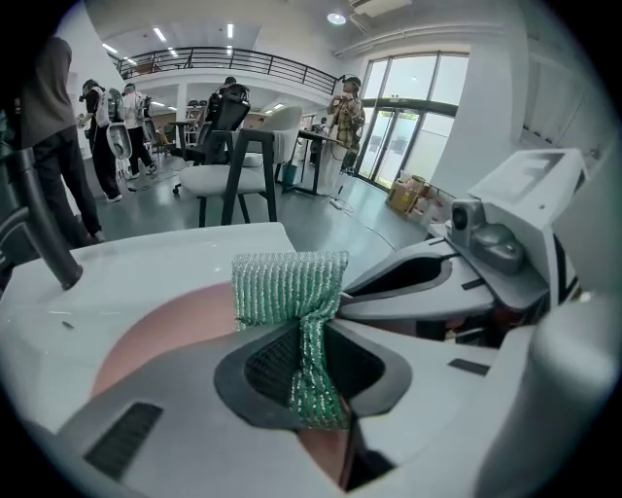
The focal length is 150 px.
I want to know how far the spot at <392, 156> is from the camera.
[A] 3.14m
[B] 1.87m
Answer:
A
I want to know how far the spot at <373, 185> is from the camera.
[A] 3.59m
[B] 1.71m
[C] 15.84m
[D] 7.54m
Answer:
A
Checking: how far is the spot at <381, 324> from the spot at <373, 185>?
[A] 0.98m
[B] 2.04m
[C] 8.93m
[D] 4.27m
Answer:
D
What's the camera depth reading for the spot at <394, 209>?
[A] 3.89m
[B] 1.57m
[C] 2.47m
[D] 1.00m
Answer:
C
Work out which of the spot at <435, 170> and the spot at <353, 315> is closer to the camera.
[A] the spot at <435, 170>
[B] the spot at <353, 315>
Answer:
B
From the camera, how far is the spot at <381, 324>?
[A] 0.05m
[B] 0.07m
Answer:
B
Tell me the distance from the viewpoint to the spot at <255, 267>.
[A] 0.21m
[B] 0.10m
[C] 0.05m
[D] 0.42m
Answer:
B
